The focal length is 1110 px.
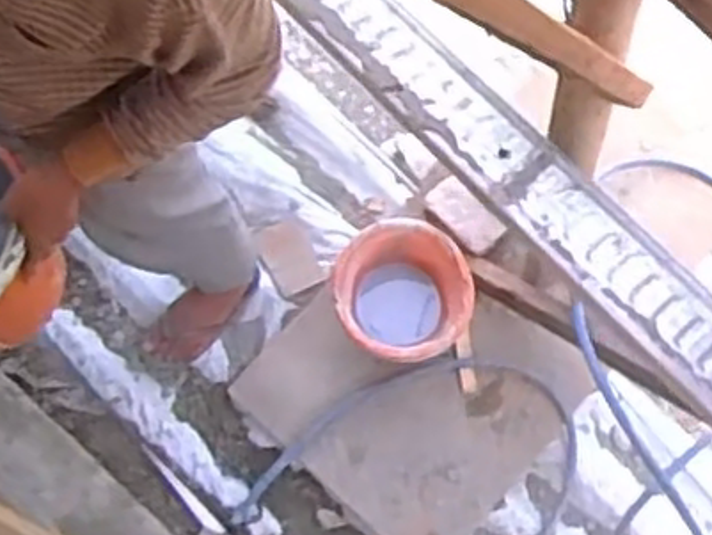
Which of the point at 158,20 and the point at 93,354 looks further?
the point at 93,354

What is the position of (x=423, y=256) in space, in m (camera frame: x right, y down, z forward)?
(0.129, -0.020, 2.116)

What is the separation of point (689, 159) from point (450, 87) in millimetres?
2002

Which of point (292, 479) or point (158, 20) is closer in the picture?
point (158, 20)

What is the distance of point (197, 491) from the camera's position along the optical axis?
2.132 meters

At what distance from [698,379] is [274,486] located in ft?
5.837

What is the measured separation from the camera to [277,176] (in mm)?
2297

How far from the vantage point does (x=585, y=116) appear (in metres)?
1.565

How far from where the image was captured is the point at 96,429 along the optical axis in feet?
6.971

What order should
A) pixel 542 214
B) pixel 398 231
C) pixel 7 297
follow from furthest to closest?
pixel 398 231 → pixel 7 297 → pixel 542 214

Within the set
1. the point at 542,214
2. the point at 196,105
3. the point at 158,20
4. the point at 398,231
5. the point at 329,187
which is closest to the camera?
the point at 542,214

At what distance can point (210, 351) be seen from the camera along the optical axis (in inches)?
86.53

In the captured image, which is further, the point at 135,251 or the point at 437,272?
the point at 437,272

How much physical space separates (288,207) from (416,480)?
608mm

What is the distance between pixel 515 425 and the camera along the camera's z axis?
2.211m

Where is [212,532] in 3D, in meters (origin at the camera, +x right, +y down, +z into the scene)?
(-0.266, 0.491, 2.104)

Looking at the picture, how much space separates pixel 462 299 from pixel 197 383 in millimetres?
544

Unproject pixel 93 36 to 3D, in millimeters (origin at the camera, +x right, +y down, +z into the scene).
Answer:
(-250, -220, 1068)

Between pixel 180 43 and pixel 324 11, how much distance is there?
628 mm

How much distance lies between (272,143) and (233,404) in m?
0.543

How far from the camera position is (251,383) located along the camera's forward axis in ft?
7.132

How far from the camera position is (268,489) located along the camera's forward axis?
2.138 metres

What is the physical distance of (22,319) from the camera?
1.414 metres
